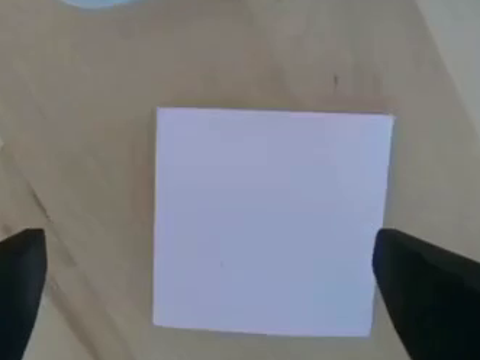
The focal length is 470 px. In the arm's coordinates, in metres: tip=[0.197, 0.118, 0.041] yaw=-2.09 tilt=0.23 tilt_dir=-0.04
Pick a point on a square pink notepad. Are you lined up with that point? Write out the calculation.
Square pink notepad: at (271, 176)
Spot straight below the gripper: (219, 204)
Offset right in the picture ≈ 0.017 m
Offset up in the picture ≈ 0.010 m
Picture right, in the arm's axes = (cos(yaw), sin(yaw)) = (cos(-2.09), sin(-2.09)) = (-0.496, -0.868)
Picture up, in the arm's axes = (-sin(yaw), cos(yaw)) = (0.868, -0.496)
Move = offset right × picture right + offset up × picture up = 0.017 × (-0.496, -0.868) + 0.010 × (0.868, -0.496) = (0.000, -0.020) m
Goal = tip + move = (0.197, 0.118) + (0.000, -0.020) = (0.197, 0.098) m
Distance to move = √(0.000² + (-0.020)²) = 0.02000 m
Lined up (within 0.02 m)? 0.02000 ≥ 0.02, so no
